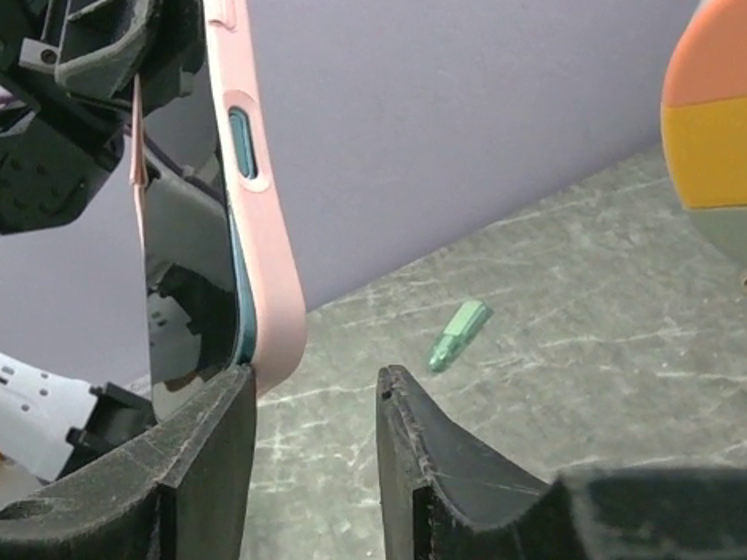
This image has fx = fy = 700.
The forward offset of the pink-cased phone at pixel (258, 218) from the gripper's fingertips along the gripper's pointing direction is 1.3 inches.
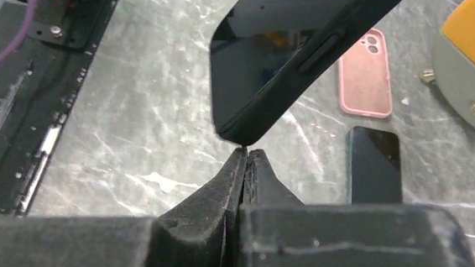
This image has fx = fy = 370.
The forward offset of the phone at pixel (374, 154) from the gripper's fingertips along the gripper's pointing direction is 7.3 inches.
